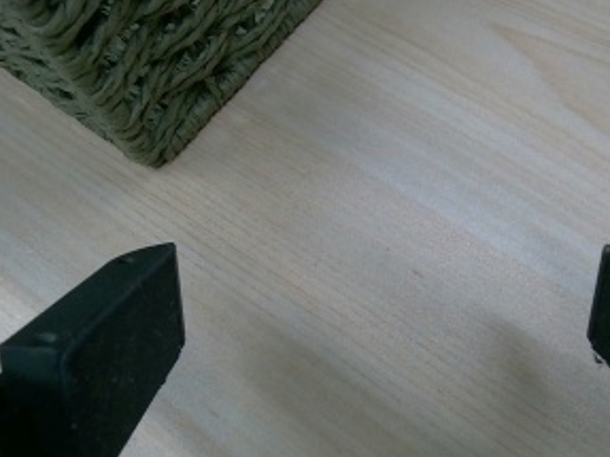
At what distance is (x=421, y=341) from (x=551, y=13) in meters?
0.117

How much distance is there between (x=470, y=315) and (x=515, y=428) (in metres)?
0.028

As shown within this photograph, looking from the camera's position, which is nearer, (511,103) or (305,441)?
(305,441)

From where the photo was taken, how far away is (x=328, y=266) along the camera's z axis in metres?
0.124

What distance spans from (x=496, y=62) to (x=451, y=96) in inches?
0.78

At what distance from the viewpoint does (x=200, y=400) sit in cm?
11.6

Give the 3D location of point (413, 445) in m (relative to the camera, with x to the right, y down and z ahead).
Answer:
(0.026, 0.051, 0.106)

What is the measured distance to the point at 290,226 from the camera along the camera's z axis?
130 millimetres

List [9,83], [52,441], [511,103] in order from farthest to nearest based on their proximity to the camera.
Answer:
[9,83] > [511,103] > [52,441]

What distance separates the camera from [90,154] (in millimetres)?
145

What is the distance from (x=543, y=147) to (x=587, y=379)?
0.213 feet

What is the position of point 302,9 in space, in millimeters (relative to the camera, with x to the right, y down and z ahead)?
(0, -71, 151)

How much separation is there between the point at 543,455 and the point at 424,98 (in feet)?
0.335

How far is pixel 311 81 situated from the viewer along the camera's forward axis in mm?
147

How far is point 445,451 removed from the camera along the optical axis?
0.344 feet

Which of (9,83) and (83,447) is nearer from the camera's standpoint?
(83,447)

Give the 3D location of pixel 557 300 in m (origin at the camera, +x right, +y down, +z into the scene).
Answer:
(0.066, 0.019, 0.114)

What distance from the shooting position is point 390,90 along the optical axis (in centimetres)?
14.3

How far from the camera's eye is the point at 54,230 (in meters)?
0.137

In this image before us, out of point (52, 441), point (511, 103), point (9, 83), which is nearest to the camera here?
point (52, 441)

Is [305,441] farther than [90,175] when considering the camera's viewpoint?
No

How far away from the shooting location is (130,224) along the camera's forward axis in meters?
0.135
